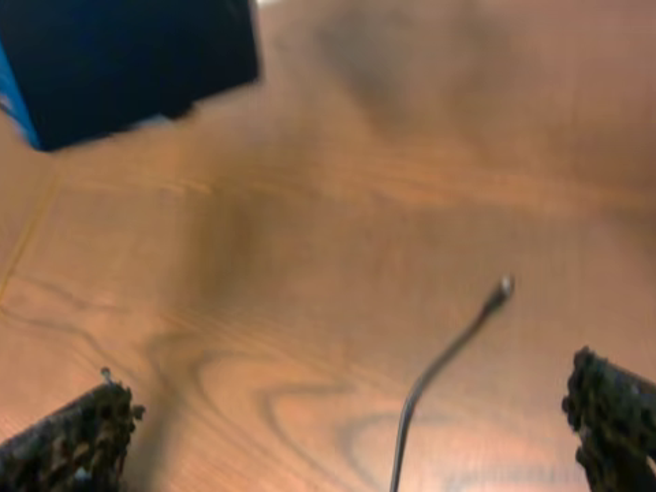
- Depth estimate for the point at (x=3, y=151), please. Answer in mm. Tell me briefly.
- The point at (x=3, y=151) sits about 844 mm away.
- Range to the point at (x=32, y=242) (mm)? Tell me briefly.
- Depth: 856 mm.
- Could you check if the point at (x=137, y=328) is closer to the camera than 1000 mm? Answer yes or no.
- Yes
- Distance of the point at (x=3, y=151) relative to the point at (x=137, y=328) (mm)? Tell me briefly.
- Best guess: 534 mm.
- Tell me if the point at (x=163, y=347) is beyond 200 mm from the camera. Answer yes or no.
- Yes
